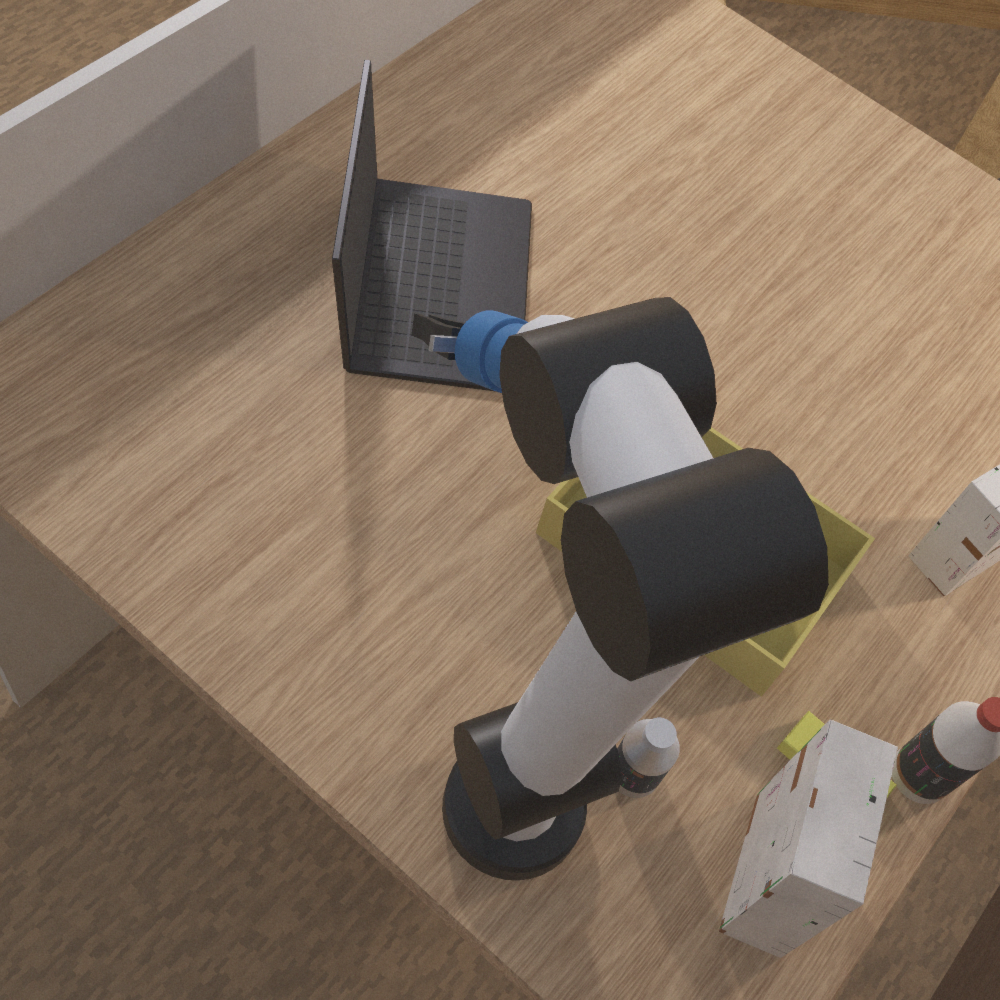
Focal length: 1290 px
- sensor-to-point (427, 575) distance: 1.38 meters
- sensor-to-laptop at (418, 261) distance: 1.59 meters
- sensor-to-point (691, 707) distance: 1.35 meters
- sensor-to-box at (810, 841) distance: 1.07 meters
